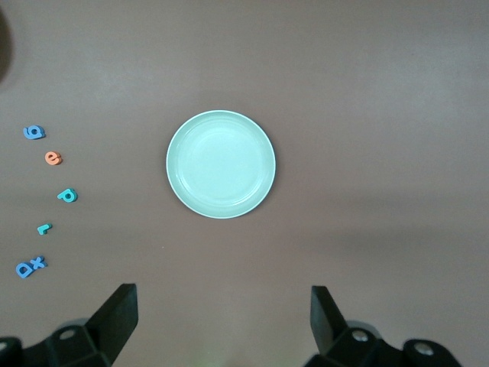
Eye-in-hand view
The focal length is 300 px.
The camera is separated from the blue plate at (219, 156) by 55.4 centimeters.
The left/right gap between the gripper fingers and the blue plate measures 3.5 centimeters left.
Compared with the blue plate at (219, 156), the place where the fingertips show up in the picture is lower.
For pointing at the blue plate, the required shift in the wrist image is up.
